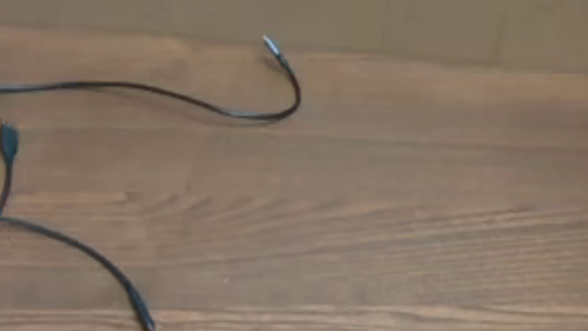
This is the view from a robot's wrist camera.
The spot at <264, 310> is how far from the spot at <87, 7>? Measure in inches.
16.8 inches

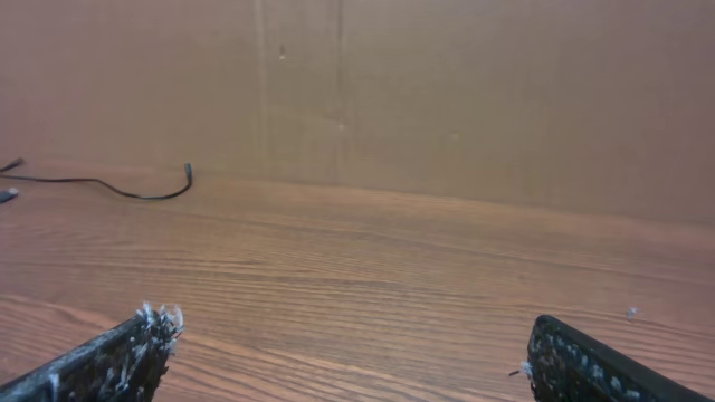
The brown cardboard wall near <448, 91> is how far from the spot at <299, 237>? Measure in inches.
12.5 inches

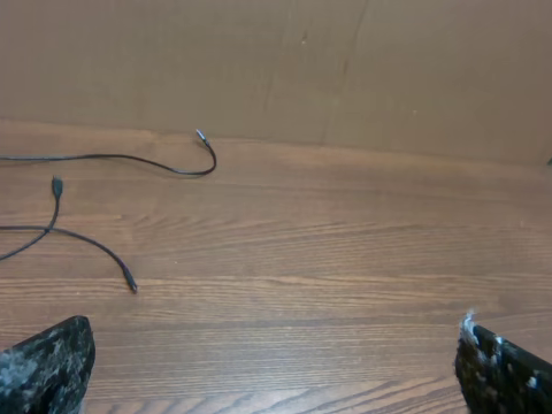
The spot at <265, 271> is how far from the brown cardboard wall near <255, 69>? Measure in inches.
15.9 inches

